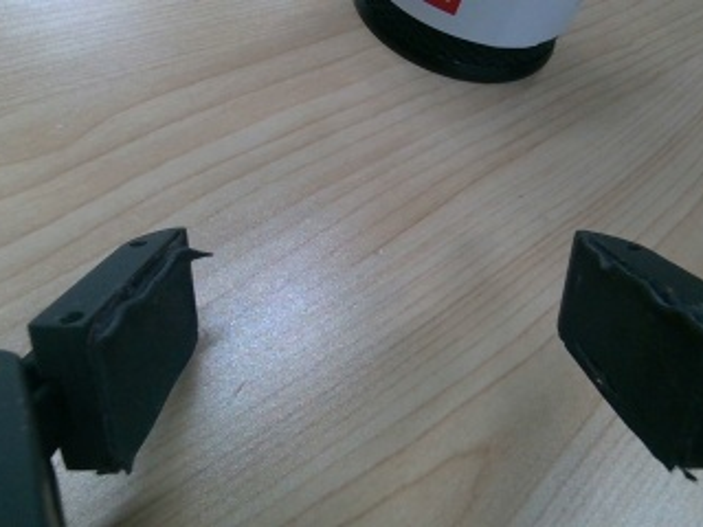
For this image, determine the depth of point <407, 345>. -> It's about 11.8 cm away.
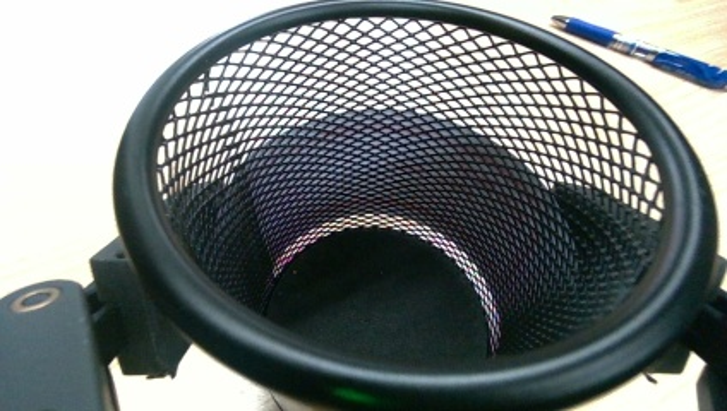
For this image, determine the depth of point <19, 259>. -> It's about 16.0 cm away.
